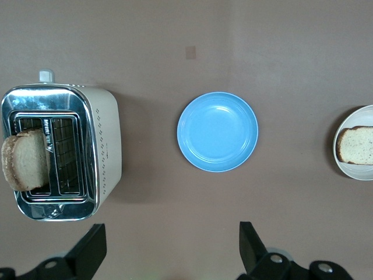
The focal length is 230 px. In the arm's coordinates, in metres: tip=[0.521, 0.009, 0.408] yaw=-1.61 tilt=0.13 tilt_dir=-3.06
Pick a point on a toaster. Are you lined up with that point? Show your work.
Toaster: pixel (105, 140)
Going straight down, the gripper lands at: (181, 133)
Gap right in the image ≈ -0.146 m
Gap up in the image ≈ 0.009 m (measured parallel to the ground, though from here the point appears below the landing spot)
Image right, in the arm's axes = (cos(yaw), sin(yaw)) = (cos(-1.61), sin(-1.61)) = (-0.039, -0.999)
Image up, in the arm's axes = (-sin(yaw), cos(yaw)) = (0.999, -0.039)
Move = gap right × image right + gap up × image up = -0.146 × (-0.039, -0.999) + 0.009 × (0.999, -0.039) = (0.015, 0.146) m
Target = tip + move = (0.521, 0.009) + (0.015, 0.146) = (0.536, 0.155) m
Length of the move = √(0.015² + 0.146²) = 0.147 m
Lined up (within 0.02 m)? 0.147 ≥ 0.02, so no
